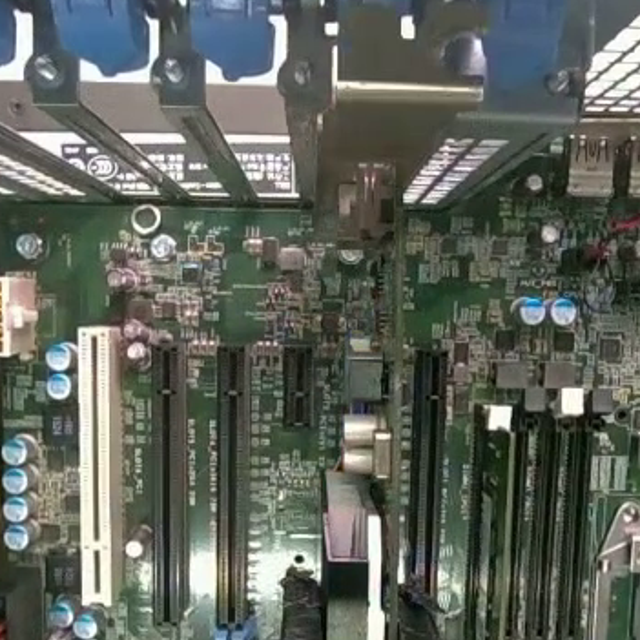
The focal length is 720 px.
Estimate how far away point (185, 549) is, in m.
0.231
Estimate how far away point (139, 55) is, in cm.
10.7
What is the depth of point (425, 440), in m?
0.226
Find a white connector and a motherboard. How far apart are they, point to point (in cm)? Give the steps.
White connector: pixel (97, 378), depth ≈ 21.4 cm
Motherboard: pixel (604, 442), depth ≈ 22.9 cm
Gap in the image plane ≈ 15.9 cm
Depth gap = 22.9 − 21.4 = 1.5 cm
Straight-line distance = √(gap in the image plane² + depth gap²) = √(15.9² + 1.5²) = 16.0 cm
